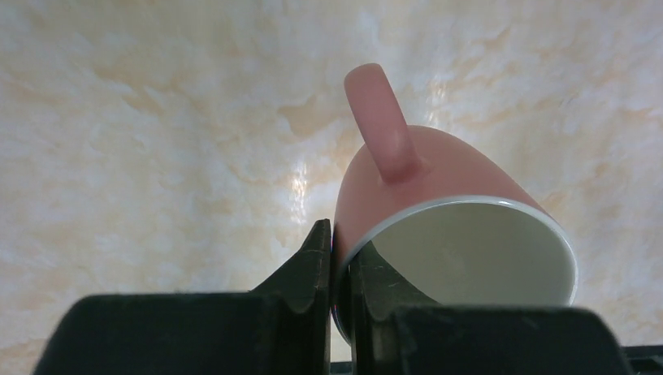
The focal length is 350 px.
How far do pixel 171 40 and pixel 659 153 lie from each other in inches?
16.02

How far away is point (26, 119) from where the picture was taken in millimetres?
243

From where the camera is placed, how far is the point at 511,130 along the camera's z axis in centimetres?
27.9

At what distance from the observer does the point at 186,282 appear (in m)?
0.301

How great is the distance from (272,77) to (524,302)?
0.204m

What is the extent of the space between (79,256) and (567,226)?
0.423 metres

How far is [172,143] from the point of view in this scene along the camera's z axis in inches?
10.17

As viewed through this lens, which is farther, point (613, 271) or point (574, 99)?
point (613, 271)

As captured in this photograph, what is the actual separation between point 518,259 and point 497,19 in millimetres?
189

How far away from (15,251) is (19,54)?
15.0 centimetres

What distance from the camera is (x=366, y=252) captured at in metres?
0.108

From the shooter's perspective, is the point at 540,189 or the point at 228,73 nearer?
the point at 228,73

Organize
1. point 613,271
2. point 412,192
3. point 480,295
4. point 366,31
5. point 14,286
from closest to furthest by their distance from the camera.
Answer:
point 412,192 → point 480,295 → point 366,31 → point 14,286 → point 613,271

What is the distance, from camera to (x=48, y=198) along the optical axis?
10.41 inches

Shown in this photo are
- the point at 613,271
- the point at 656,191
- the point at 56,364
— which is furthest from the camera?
the point at 613,271

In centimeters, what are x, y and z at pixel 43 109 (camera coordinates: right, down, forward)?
(-19.7, -5.4, 24.2)

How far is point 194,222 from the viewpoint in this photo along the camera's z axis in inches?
11.11

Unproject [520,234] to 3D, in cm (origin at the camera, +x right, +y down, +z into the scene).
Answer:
(7.6, 1.9, 13.8)

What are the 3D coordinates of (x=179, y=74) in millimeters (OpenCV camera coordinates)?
(-104, -78, 242)

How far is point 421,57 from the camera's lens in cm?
25.2

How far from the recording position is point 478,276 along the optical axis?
0.157 metres

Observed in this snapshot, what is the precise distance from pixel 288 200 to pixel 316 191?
24 mm
